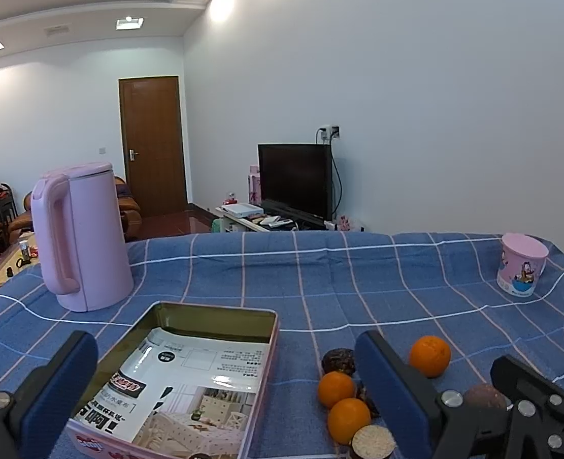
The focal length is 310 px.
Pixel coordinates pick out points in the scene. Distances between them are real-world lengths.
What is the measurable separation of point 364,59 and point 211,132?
238.4 cm

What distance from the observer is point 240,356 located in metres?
0.319

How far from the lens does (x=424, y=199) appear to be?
138.6 cm

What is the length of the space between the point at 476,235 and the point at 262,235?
446 mm

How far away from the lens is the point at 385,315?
40.3cm

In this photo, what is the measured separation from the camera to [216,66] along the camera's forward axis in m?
3.073

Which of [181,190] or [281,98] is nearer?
[281,98]

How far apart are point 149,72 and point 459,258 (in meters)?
4.527

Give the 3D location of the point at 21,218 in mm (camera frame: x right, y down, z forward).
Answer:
(-2753, -155, 2463)

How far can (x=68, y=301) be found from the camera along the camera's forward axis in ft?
1.249

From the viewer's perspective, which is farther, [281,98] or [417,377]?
[281,98]

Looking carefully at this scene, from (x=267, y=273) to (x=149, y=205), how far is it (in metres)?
4.136

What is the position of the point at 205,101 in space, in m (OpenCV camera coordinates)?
(-0.874, -1.565, 3.479)

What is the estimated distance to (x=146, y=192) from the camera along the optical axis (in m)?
4.103

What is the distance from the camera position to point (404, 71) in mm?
1306

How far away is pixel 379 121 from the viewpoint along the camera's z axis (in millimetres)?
1521

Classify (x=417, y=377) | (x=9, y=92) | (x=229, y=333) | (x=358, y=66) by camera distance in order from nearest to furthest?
1. (x=417, y=377)
2. (x=229, y=333)
3. (x=358, y=66)
4. (x=9, y=92)

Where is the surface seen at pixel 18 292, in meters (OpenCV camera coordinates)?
(-0.421, 0.100, 0.361)

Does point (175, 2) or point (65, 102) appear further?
point (65, 102)

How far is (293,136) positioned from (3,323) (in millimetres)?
2116

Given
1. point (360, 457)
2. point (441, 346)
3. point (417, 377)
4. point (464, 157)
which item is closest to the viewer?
point (417, 377)

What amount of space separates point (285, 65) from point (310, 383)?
2262 mm

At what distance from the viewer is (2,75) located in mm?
2515
